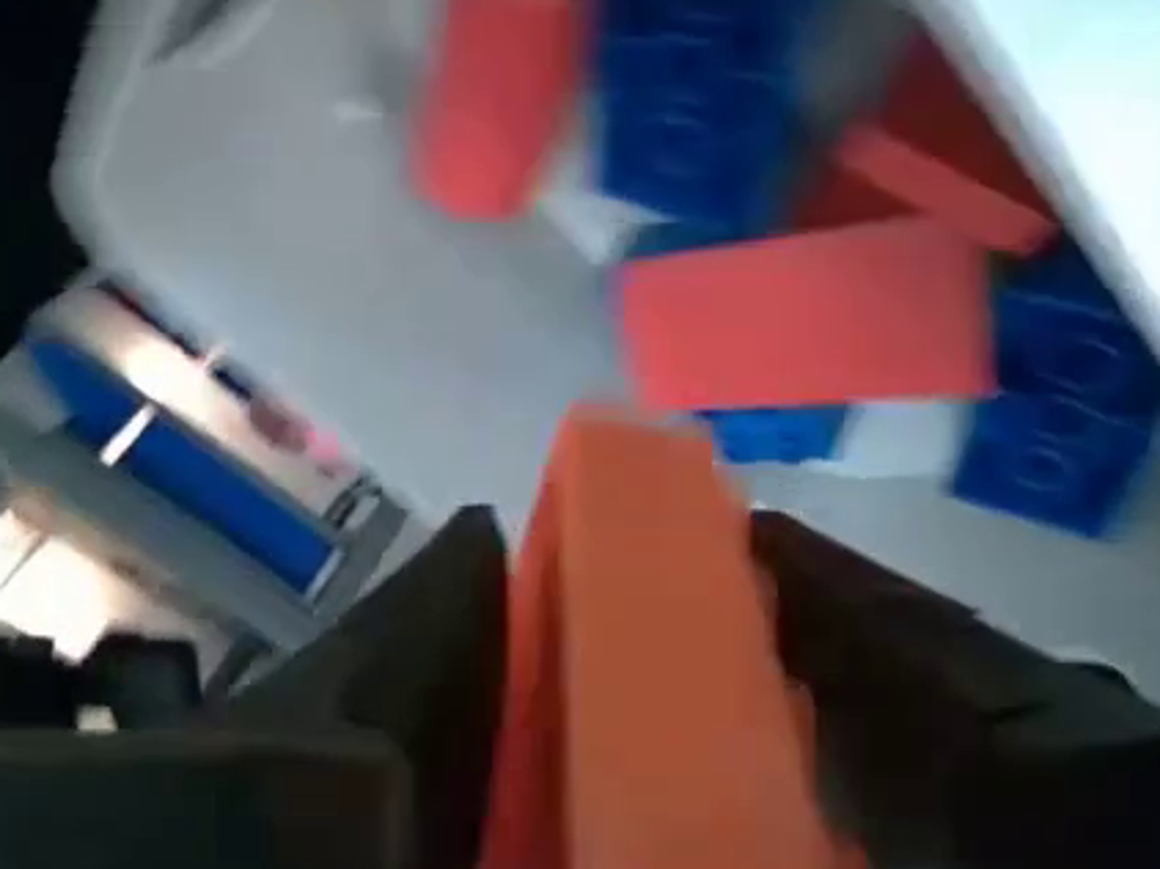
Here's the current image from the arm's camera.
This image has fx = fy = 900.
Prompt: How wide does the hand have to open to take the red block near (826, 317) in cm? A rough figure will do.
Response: Around 3 cm.

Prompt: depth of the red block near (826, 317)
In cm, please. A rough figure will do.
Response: Around 16 cm.

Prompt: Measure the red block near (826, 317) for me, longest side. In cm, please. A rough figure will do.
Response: Around 7 cm.

